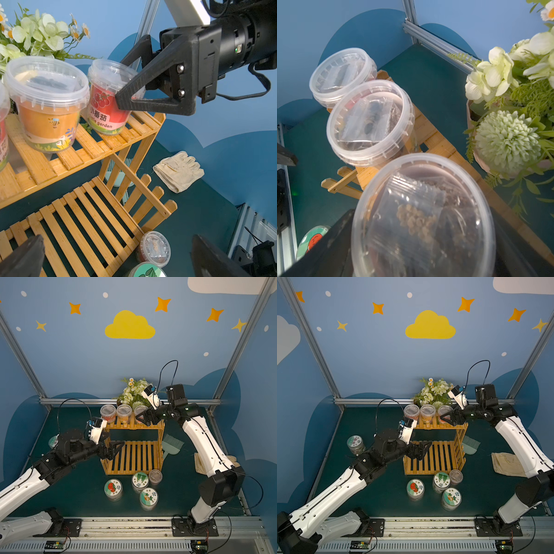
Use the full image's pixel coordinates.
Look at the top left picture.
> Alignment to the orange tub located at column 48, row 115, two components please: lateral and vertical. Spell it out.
six centimetres left / five centimetres up
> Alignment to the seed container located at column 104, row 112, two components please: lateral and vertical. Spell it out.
one centimetre left / four centimetres up
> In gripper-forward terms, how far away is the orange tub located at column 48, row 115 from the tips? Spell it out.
six centimetres
